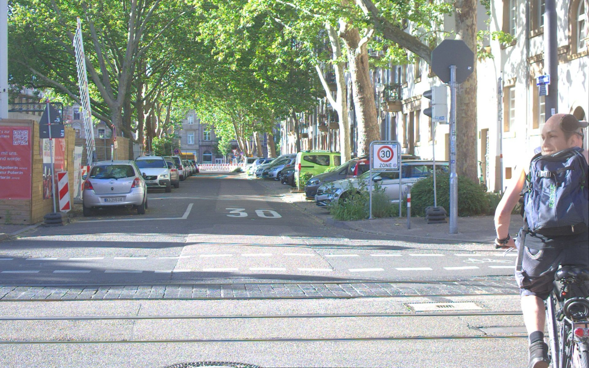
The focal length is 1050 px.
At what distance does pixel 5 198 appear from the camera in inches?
986

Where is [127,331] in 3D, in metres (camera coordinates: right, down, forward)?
(-1.50, 1.37, 9.55)

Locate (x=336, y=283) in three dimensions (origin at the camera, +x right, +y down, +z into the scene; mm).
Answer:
(565, 1319, 13493)

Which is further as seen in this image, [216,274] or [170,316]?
[216,274]

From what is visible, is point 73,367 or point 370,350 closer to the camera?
point 73,367

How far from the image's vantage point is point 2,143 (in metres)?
25.0

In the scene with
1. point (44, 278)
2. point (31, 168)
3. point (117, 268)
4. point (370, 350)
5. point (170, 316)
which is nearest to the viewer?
point (370, 350)

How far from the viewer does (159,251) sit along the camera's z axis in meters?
17.9

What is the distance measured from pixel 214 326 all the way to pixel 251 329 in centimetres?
38

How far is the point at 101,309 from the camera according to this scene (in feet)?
36.1

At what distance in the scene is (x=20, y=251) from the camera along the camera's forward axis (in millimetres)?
17925

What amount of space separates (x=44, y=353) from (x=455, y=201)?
56.7 ft

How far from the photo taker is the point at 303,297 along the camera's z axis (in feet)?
39.9

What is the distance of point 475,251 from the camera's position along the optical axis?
1833 cm

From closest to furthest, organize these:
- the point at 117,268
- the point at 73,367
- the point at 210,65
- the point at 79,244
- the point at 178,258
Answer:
the point at 73,367 < the point at 117,268 < the point at 178,258 < the point at 79,244 < the point at 210,65

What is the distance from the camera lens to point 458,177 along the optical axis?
25207mm

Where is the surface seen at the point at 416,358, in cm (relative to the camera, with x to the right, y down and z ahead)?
(96, 138, 819)

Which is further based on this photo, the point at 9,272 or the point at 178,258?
the point at 178,258

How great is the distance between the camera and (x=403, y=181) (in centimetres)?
2925

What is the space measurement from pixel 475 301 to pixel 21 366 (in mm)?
5467

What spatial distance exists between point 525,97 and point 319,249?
63.3 ft

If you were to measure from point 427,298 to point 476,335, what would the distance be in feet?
8.87

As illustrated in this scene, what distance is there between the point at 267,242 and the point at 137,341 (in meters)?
10.6
